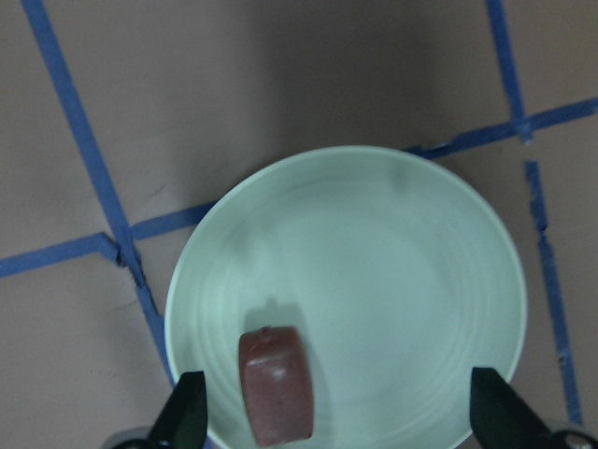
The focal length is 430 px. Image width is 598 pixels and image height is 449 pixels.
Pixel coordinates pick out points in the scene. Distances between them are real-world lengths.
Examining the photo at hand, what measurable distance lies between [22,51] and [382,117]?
18.9 cm

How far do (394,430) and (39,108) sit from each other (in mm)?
270

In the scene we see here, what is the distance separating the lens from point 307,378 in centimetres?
21.8

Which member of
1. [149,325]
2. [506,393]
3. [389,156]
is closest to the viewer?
[506,393]

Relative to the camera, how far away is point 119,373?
0.817 feet

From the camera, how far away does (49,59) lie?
219 millimetres

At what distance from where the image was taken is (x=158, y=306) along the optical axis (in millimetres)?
246

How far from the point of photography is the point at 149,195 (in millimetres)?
235

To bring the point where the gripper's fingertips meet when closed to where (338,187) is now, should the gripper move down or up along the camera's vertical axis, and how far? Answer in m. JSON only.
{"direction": "up", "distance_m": 0.079}

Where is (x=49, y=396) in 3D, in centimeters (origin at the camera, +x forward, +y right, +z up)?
(24.7, -14.4, -9.7)

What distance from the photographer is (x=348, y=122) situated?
0.242 m

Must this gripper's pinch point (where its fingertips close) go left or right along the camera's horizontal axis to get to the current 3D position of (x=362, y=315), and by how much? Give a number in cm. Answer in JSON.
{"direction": "right", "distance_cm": 2.4}

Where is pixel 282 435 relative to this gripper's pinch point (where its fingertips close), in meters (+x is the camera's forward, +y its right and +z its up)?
(0.058, -0.022, -0.048)

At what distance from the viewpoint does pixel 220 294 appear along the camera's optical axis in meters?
0.241

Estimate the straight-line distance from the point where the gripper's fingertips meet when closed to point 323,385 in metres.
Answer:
0.109

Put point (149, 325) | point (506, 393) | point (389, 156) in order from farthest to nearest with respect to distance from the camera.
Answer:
point (149, 325), point (389, 156), point (506, 393)

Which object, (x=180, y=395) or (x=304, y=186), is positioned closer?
(x=180, y=395)

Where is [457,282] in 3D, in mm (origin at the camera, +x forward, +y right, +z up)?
(257, 92, -33)

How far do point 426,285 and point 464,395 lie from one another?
0.230ft

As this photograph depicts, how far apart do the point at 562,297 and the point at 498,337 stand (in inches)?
2.37

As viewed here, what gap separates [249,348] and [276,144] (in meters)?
0.109

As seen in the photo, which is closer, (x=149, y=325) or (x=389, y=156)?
(x=389, y=156)

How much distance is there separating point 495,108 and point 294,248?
0.142 metres

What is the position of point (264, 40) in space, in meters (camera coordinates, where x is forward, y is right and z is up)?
(0.230, -0.019, 0.098)

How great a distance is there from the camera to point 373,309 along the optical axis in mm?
258

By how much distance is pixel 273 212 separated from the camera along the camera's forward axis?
23.6cm
